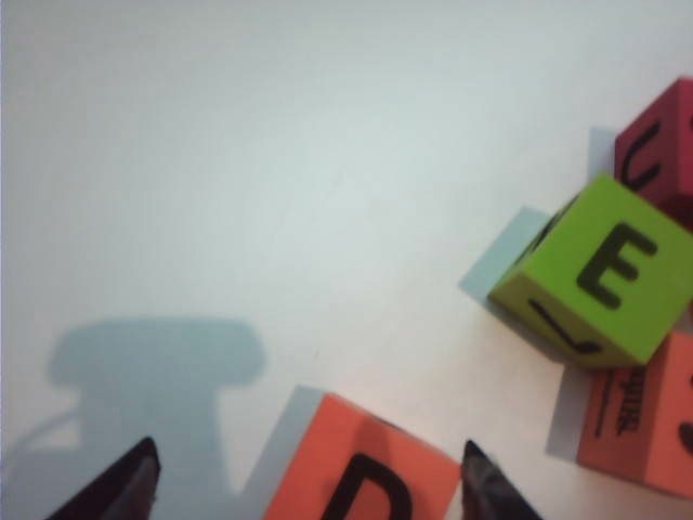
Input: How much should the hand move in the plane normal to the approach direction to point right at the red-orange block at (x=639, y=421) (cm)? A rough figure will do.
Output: right: 10 centimetres, down: 5 centimetres
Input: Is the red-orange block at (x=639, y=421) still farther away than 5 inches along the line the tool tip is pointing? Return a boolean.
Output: false
